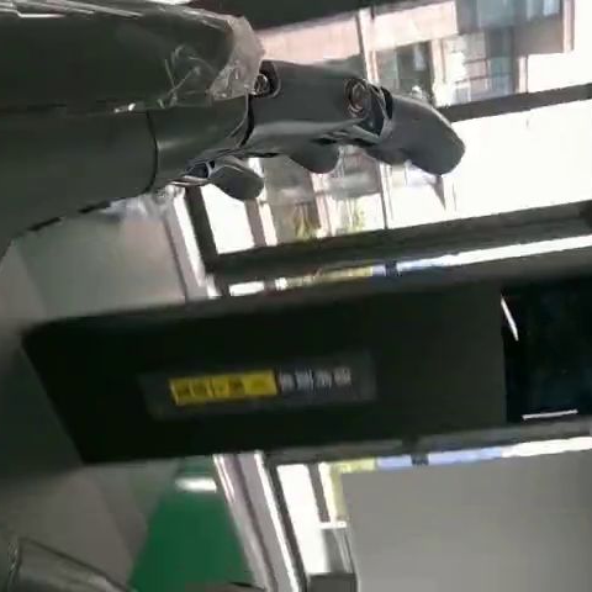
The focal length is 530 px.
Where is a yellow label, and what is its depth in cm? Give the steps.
Location: (223, 387)
Opposite edges: (172, 392), (275, 384)
Size in pixels = √((275 - 172)² + (392 - 384)²) = 103 px
Actual size ≈ 9.6 cm
Distance = focal length · actual size / size in pixels = 530 · 9.6 / 103 = 49.4 cm
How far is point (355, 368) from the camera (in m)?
0.446
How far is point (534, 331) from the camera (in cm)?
41.7
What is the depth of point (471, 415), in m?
0.455
